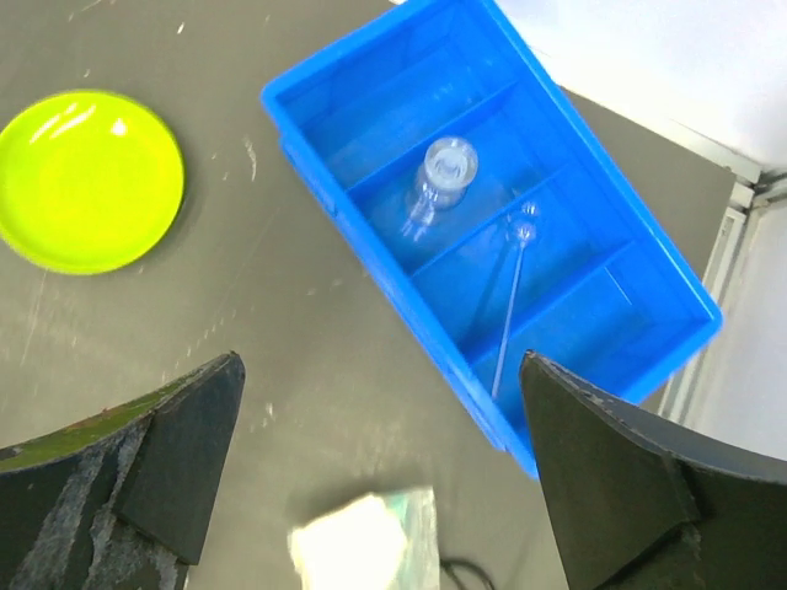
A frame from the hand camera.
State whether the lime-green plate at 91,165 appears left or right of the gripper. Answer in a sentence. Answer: In the photo, the lime-green plate at 91,165 is found to the left of the gripper.
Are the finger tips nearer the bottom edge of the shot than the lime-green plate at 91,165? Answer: Yes.
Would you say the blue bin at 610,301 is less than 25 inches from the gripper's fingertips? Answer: Yes
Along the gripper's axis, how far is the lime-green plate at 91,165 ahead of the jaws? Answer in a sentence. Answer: In the pointing direction, the distance still to close between the jaws and the lime-green plate at 91,165 is 10.3 inches.
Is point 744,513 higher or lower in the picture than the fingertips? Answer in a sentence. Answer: Point 744,513 is lower in the picture.
